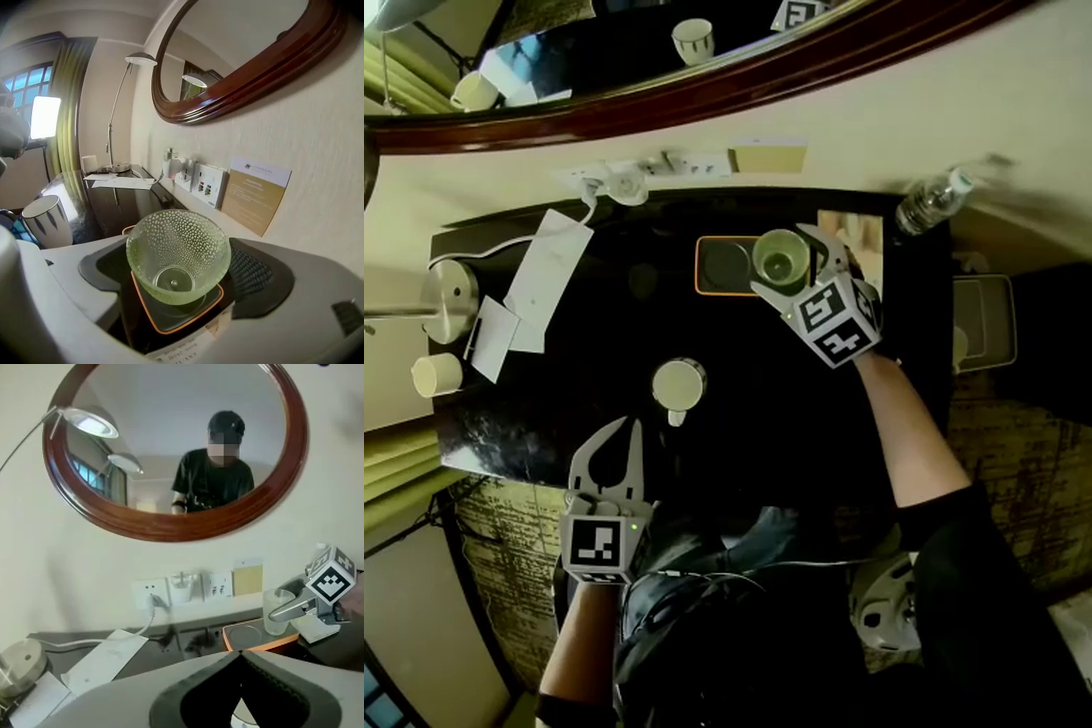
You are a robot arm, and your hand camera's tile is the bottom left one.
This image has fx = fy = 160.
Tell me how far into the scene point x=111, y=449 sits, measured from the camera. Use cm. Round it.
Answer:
About 41 centimetres from the camera.
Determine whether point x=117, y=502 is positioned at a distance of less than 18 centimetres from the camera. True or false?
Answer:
false
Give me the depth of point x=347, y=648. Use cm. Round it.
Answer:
Roughly 19 centimetres.
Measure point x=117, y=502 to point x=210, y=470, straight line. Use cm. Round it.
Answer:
Straight line: 25 centimetres.
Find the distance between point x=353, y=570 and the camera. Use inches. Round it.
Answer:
It's 7 inches away.
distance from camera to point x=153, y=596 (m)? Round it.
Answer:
Point x=153, y=596 sits about 0.45 metres away.
